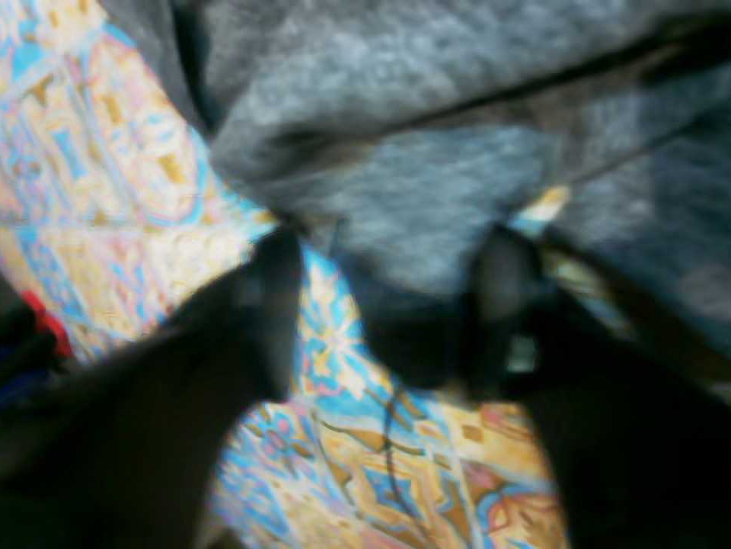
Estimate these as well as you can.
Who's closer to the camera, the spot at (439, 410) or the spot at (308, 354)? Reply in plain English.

Of the spot at (439, 410) and the spot at (308, 354), nearest the camera position is the spot at (439, 410).

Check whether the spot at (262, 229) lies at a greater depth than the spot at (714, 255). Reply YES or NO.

YES.

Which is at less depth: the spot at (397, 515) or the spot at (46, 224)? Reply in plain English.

For the spot at (397, 515) versus the spot at (46, 224), closer to the camera is the spot at (397, 515).

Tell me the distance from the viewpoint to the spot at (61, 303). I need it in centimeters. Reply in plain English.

The spot at (61, 303) has a depth from the camera of 42.7 centimeters.

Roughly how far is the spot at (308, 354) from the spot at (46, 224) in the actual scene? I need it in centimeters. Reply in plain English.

The direct distance between the spot at (308, 354) and the spot at (46, 224) works out to 28.3 centimeters.

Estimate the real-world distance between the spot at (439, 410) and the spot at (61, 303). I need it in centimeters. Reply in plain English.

The direct distance between the spot at (439, 410) and the spot at (61, 303) works out to 42.9 centimeters.

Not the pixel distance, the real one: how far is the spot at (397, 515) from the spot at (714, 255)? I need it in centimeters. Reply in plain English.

The straight-line distance between the spot at (397, 515) and the spot at (714, 255) is 19.0 centimeters.

